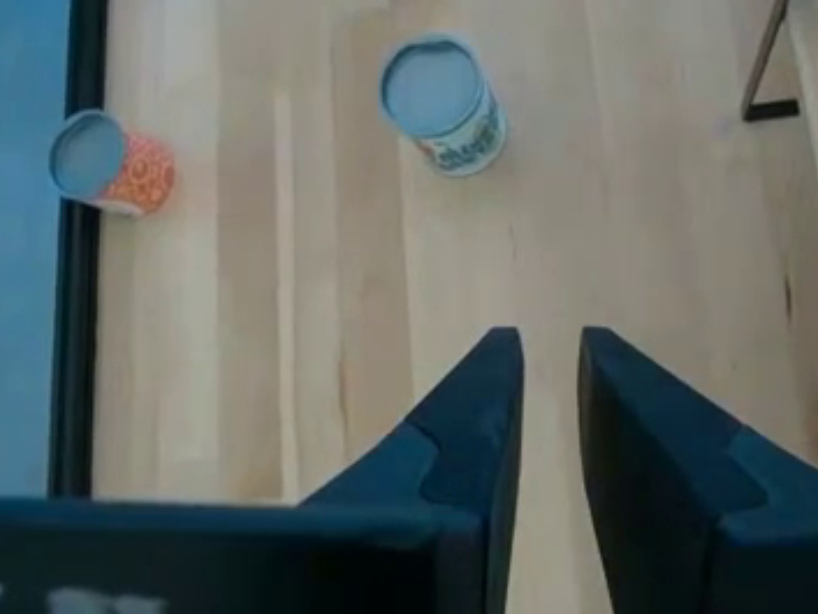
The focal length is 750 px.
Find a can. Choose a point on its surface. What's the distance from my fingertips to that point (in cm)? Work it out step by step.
Where the fingertips would meet: at (546, 360), depth ≈ 11.0 cm
Can: at (436, 98), depth ≈ 44.7 cm
Ahead = object depth - fingertip depth = 44.7 - 11.0 = 33.7 cm
Right of the fingertips ≈ -3.4 cm
Down from the fingertips ≈ -9.7 cm
Total distance = √(ahead² + right² + down²) = √(33.7² + (-3.4)² + (-9.7)²) = 35.2 cm
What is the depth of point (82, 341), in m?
0.541
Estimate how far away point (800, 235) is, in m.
0.461
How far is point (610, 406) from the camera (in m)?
0.085
